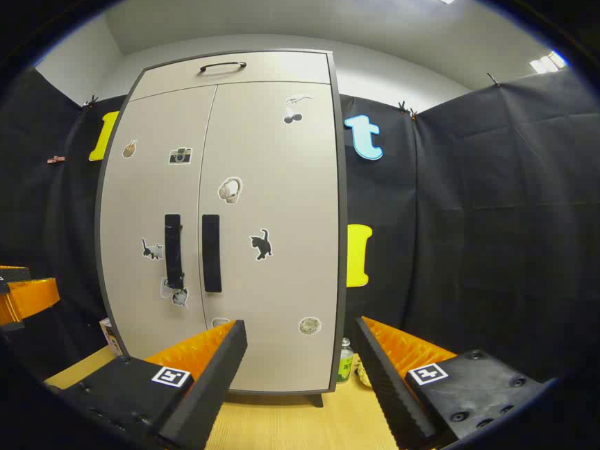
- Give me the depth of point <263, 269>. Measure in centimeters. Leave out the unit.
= 37.5
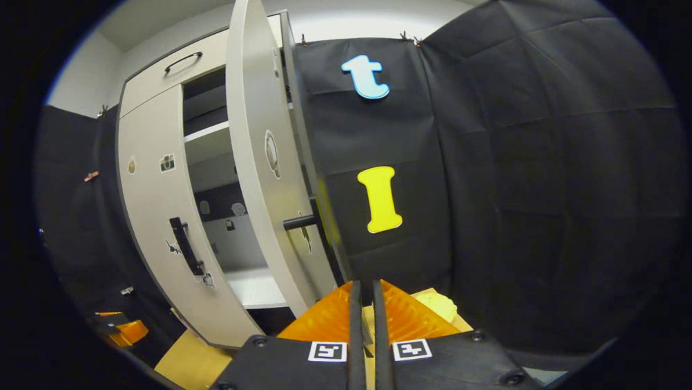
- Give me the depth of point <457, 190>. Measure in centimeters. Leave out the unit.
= 88.2
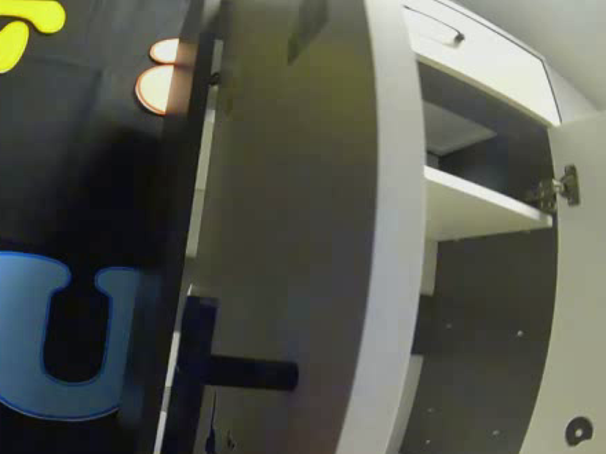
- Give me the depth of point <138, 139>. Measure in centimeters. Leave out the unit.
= 61.4
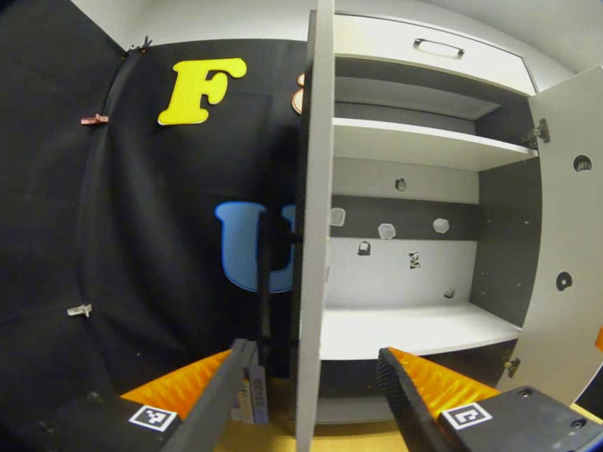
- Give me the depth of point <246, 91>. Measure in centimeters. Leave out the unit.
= 69.0
